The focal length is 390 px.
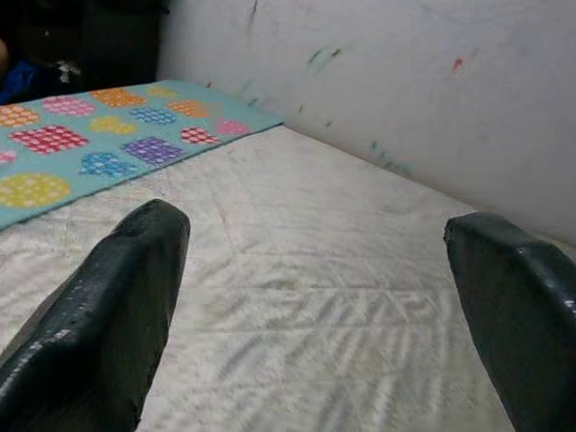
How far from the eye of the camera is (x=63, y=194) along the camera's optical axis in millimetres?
787

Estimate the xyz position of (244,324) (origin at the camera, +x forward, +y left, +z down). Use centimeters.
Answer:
(61.8, 6.8, 16.9)

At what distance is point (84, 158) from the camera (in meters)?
0.920

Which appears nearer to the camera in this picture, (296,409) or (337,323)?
(296,409)

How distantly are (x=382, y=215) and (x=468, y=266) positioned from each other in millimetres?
1003

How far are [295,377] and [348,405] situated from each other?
8.0cm

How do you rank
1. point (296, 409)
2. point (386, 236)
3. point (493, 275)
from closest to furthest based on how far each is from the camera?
point (493, 275) → point (296, 409) → point (386, 236)

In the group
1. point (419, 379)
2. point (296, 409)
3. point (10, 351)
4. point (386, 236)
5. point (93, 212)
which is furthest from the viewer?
point (386, 236)

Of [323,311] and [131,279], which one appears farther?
[323,311]

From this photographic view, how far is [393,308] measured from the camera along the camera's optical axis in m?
0.749

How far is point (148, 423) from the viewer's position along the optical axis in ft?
1.492

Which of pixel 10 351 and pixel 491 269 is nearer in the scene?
pixel 10 351

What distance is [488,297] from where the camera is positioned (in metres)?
0.084

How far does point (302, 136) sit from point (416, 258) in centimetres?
69.1

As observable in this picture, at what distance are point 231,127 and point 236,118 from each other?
0.093 meters

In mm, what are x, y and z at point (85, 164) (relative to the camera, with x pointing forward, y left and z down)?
(901, 463, -118)

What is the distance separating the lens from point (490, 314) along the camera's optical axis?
0.085m

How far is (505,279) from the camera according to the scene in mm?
77

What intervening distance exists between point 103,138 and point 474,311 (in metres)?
1.096

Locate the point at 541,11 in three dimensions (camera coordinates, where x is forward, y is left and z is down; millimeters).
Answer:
(1070, -692, -560)

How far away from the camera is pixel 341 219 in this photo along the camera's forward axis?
0.986m

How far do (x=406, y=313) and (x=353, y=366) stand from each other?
19.5 centimetres

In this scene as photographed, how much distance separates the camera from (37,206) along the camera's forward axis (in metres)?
0.737
